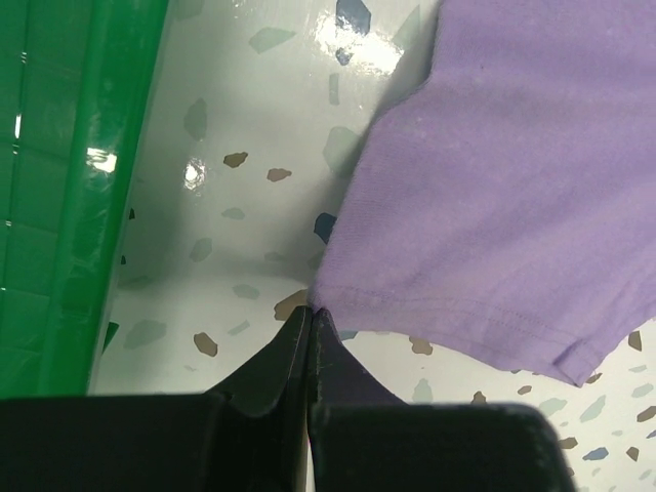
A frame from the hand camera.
> Who is nearer to the camera, pixel (99, 37) or the lavender cloth near (513, 186)? Answer in a sentence.
Measured from the camera, the closer of pixel (99, 37) and the lavender cloth near (513, 186) is pixel (99, 37).
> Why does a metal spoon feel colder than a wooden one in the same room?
Metal conducts heat away from your hand faster than wood does.
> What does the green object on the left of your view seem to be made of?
It seems to be made of shiny plastic.
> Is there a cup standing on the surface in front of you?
No, there isn't.
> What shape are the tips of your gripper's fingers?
Tapered to a point
